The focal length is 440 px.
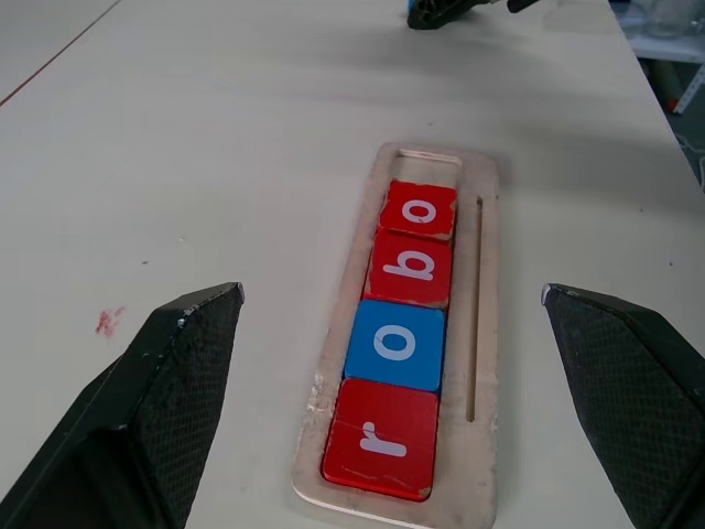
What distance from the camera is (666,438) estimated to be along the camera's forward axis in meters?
0.063

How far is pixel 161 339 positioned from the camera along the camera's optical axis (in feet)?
0.224

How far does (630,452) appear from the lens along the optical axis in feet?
0.234

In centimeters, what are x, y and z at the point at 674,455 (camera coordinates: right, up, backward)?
(4.6, -2.7, -6.2)

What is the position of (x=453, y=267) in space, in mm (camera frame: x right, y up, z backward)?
(40, 0, -175)

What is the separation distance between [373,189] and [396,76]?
3.96 inches

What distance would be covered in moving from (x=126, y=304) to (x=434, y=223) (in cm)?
12.4

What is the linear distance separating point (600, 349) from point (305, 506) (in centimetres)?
9.0

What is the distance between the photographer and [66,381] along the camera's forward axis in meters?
0.143

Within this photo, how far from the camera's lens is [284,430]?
0.445 feet

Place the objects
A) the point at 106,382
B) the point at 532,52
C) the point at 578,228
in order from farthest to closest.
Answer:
the point at 532,52, the point at 578,228, the point at 106,382

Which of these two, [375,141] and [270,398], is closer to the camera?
[270,398]

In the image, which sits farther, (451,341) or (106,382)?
(451,341)

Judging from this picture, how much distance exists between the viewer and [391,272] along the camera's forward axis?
16.6 centimetres

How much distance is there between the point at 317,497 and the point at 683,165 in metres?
0.238

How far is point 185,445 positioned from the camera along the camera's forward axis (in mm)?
70

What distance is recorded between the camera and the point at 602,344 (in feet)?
0.261

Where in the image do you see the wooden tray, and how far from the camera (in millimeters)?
(485, 332), 157 millimeters
